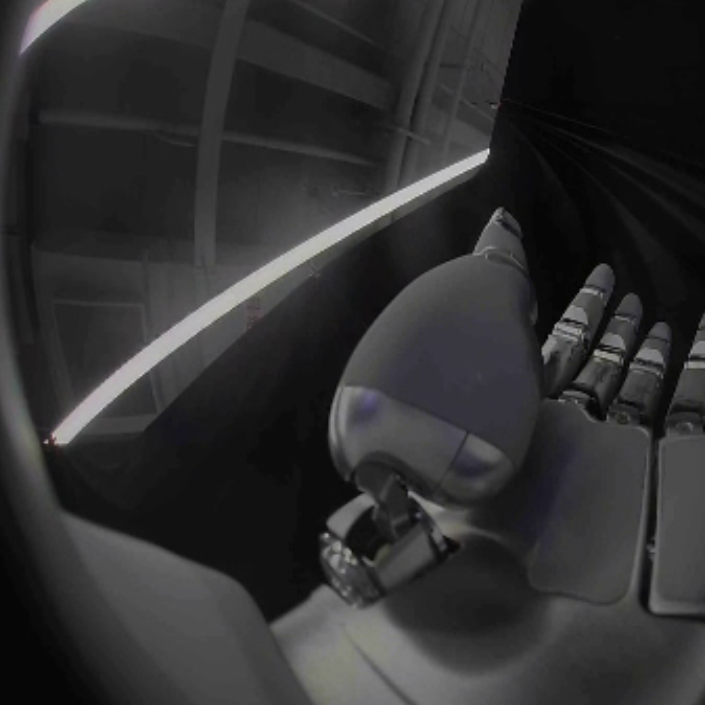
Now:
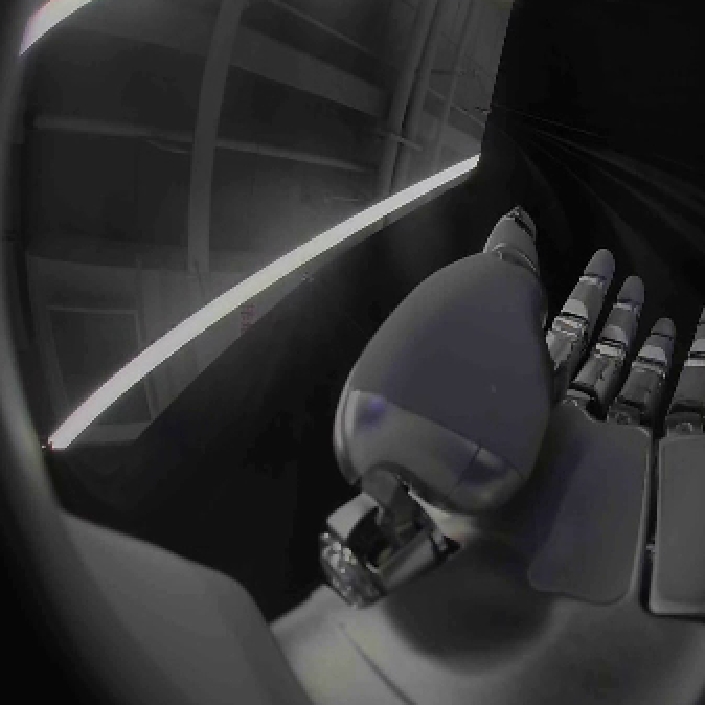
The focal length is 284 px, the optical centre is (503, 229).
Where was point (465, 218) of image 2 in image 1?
[474, 214]
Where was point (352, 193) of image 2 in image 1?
[360, 187]
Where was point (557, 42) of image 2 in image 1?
[569, 36]
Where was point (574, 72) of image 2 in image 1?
[586, 66]
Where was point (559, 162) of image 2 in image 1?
[571, 158]
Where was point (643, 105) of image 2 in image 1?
[657, 102]
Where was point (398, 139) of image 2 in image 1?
[406, 133]
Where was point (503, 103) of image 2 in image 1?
[513, 97]
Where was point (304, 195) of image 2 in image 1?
[311, 189]
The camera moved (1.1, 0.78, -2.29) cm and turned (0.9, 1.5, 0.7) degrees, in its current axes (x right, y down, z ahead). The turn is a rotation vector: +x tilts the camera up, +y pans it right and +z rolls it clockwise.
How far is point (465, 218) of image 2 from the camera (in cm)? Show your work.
In image 1: (474, 214)
Lens distortion: small
With the camera's turn undone = (474, 214) rotated by (-0.9, -1.5, -0.7) degrees = (466, 219)
Parallax in x = 466 - 465 = 1 px, too small to triangulate
Depth by eye ≈ 120.6 cm
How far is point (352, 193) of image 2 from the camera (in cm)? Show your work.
In image 1: (360, 187)
Lens distortion: too large to triangulate
Depth by eye ≈ 249.2 cm
